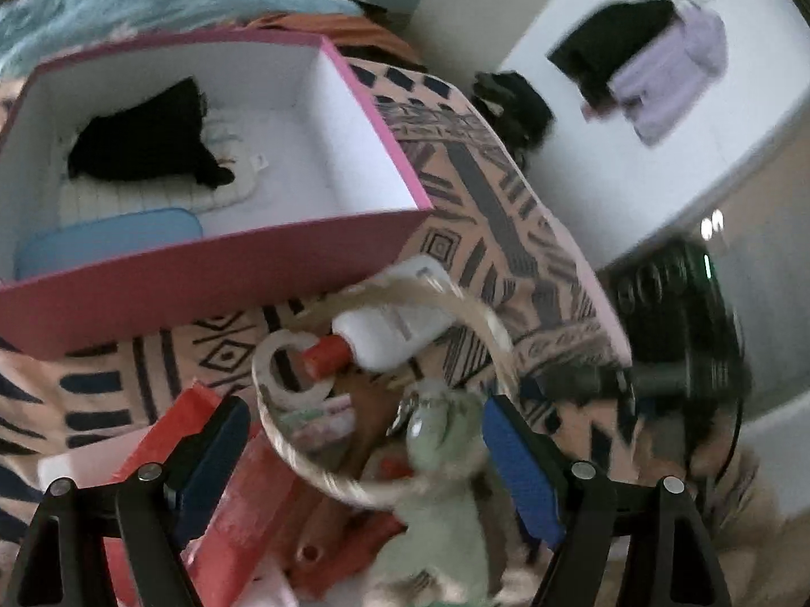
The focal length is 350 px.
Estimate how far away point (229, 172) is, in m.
0.265
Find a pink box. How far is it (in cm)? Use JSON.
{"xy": [338, 200], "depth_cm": 31.3}
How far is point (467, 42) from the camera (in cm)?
143.7
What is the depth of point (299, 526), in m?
0.164
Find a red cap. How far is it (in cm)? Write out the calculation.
Location: (332, 354)
Edge pixels: (305, 371), (347, 343)
Apparent size = sqrt((347 - 305)^2 + (371 - 343)^2) = 50 px
True size ≈ 3.4 cm
Depth = focal length * true size / apparent size = 350 * 3.4 / 50 = 23.8 cm
